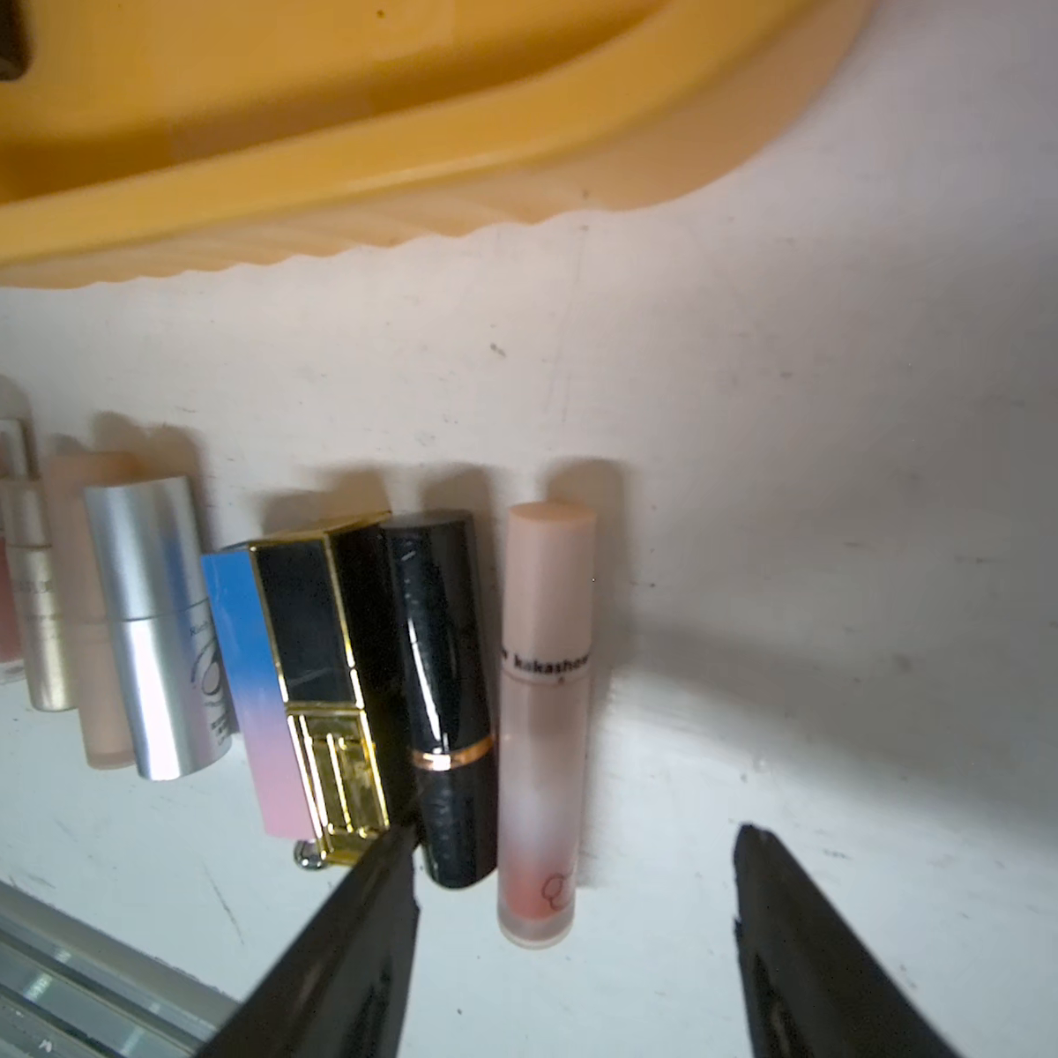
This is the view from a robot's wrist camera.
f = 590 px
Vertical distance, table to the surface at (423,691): 0.02 m
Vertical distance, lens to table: 0.12 m
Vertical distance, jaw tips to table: 0.04 m
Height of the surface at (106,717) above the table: 0.02 m
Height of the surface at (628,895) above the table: 0.00 m
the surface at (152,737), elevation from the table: 0.02 m
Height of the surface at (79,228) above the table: 0.07 m
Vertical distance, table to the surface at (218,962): 0.00 m
